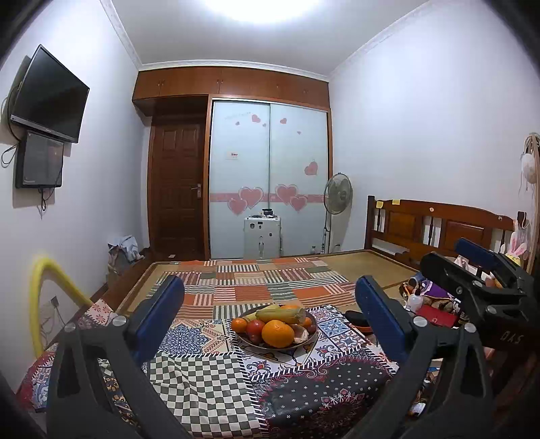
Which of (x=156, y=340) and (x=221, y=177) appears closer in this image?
(x=156, y=340)

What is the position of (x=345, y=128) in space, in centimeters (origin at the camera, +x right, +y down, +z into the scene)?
(88.6, -105.6, 219.2)

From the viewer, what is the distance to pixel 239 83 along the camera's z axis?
7.002 feet

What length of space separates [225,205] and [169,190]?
3.341 feet

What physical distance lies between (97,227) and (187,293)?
4.028 feet

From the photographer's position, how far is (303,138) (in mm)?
2433

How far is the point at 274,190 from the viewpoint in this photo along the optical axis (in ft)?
7.963

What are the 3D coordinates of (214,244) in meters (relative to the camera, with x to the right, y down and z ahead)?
(-0.653, 0.314, 2.342)

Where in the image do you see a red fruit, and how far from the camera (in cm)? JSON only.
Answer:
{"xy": [255, 328], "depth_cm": 40.3}

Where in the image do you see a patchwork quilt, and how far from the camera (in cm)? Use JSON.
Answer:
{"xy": [267, 280], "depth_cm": 121.0}

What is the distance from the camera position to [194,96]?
6.775 feet

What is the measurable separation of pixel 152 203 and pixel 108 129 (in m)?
1.386

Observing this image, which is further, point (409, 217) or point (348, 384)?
point (409, 217)

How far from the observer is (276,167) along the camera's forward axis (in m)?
2.402

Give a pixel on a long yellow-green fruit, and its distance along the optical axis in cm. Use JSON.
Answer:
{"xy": [280, 315], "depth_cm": 41.7}

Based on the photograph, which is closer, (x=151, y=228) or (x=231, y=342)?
(x=231, y=342)

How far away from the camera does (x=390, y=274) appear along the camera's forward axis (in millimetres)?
1232

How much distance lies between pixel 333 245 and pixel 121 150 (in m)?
2.772

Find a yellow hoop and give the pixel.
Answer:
(44, 297)

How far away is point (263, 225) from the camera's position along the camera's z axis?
2.041 m

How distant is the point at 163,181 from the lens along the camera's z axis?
8.701ft

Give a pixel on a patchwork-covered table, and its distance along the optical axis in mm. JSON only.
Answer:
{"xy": [203, 375], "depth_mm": 292}
